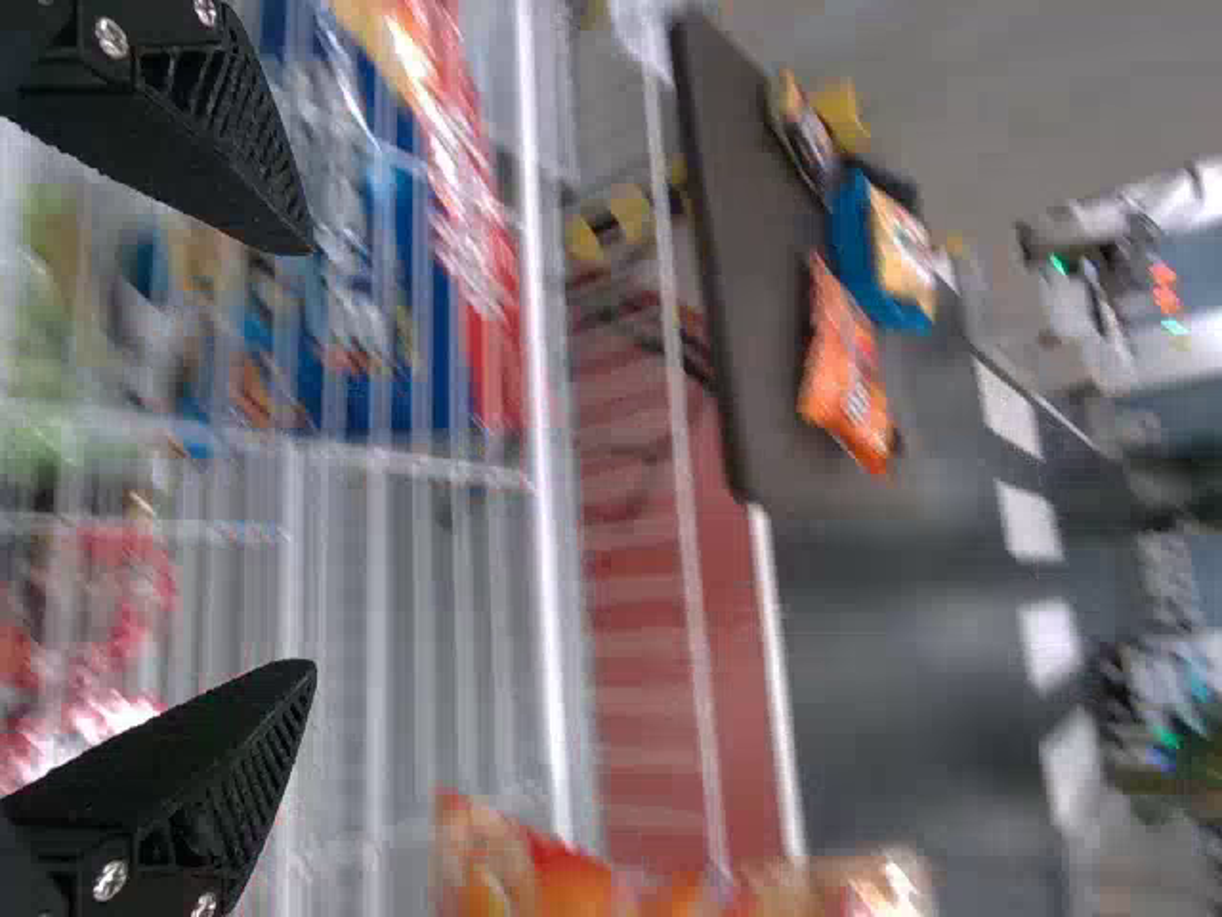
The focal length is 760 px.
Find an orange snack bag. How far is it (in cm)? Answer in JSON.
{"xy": [842, 400], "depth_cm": 115.0}
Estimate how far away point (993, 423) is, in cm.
527.9
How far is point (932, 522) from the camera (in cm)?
401.9
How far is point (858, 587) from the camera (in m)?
3.26
